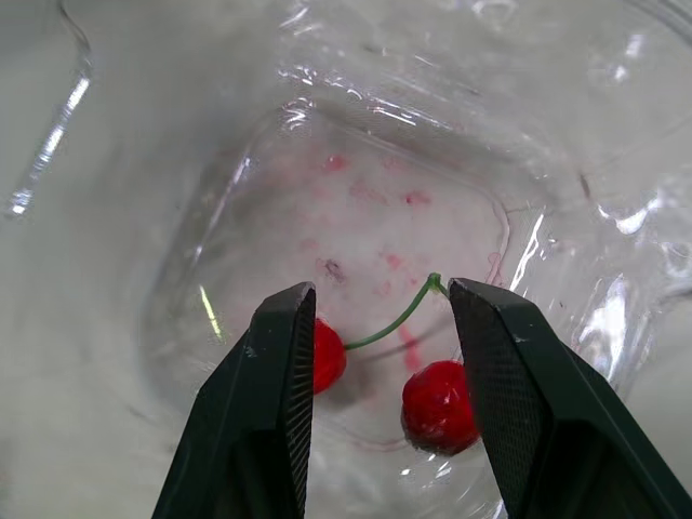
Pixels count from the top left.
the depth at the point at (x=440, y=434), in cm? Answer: 12.3 cm
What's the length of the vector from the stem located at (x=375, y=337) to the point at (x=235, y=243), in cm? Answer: 6.3 cm
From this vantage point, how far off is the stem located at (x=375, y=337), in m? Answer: 0.153 m
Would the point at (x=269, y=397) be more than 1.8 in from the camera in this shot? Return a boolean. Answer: true
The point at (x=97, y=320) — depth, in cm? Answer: 16.0 cm
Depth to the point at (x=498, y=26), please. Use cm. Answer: 15.4 cm
